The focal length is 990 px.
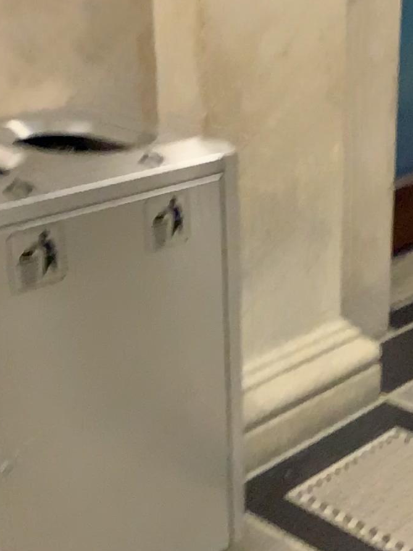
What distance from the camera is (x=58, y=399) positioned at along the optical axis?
5.79 feet

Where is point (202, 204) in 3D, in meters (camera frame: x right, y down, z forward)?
(-0.01, -0.13, 1.88)

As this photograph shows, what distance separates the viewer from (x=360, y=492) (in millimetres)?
2588

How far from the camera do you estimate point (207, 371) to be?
2014 mm

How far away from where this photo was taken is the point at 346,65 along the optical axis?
3.01 meters

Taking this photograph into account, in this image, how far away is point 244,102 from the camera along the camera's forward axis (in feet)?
8.10

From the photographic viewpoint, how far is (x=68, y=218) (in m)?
1.67

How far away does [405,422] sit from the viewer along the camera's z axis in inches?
115

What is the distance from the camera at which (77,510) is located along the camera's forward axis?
6.09 ft

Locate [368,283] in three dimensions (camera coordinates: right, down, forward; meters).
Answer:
(0.56, 0.03, 3.38)

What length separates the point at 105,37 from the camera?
2359mm

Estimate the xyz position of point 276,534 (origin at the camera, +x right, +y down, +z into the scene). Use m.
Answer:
(0.17, 0.63, 2.44)
